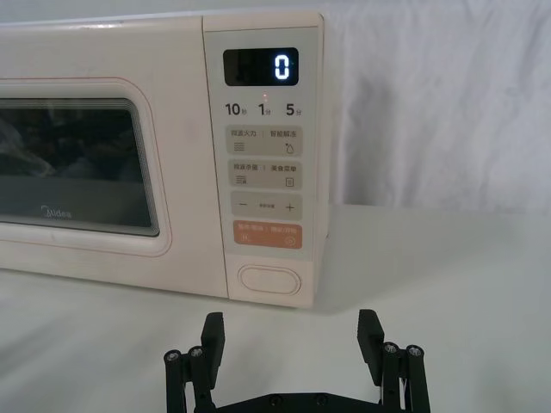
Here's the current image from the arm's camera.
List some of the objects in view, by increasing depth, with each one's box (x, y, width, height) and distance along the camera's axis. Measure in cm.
white microwave oven: [0, 12, 330, 294], 27.4 cm
white curtain: [0, 0, 551, 213], 54.7 cm

